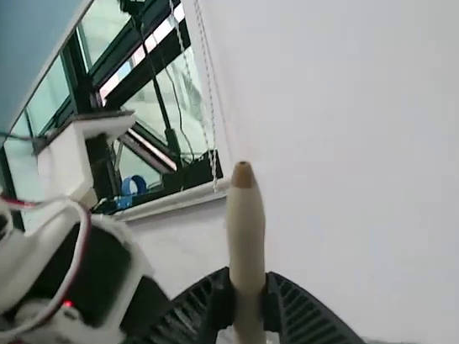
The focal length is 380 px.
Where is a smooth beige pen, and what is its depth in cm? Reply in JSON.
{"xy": [245, 216], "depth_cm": 11.4}
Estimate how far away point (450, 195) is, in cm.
39.9
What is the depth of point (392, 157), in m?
0.432
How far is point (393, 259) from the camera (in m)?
0.457
